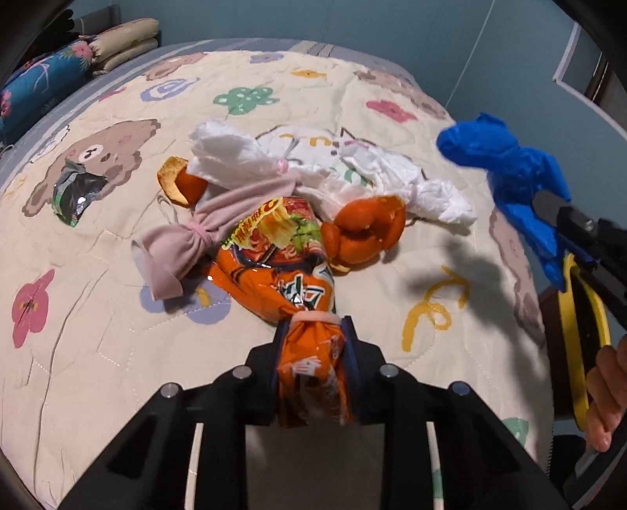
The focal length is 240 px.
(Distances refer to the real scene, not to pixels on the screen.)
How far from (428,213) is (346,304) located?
116 millimetres

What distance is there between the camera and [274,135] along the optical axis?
0.762 ft

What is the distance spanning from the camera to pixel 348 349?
9.1 cm

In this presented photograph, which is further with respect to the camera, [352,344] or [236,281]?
[236,281]

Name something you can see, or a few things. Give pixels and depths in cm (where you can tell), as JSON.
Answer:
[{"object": "orange snack wrapper", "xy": [282, 270], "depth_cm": 12.0}, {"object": "quilt", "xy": [98, 392]}, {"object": "orange peel", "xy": [364, 232], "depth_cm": 15.6}, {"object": "bag", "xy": [505, 161], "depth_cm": 7.1}, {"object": "pink cloth bow", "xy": [183, 243], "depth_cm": 12.9}, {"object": "green foil scrap", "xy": [77, 192]}]

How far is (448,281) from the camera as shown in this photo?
16.9 centimetres

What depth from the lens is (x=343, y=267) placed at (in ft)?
0.54

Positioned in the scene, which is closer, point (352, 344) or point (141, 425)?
point (141, 425)

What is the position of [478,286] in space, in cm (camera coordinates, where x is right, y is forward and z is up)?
(14.0, 17.0, -1.6)

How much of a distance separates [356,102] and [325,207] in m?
0.25

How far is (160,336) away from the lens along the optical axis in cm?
11.9

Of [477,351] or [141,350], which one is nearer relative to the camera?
[141,350]

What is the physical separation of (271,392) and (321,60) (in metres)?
0.61

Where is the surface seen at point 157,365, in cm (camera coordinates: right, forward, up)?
(-9.0, 10.9, -5.7)

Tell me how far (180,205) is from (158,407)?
6.59 inches

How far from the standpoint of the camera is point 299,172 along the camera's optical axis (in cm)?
16.8

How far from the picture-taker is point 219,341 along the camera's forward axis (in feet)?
0.41

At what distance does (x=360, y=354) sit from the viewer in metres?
0.09
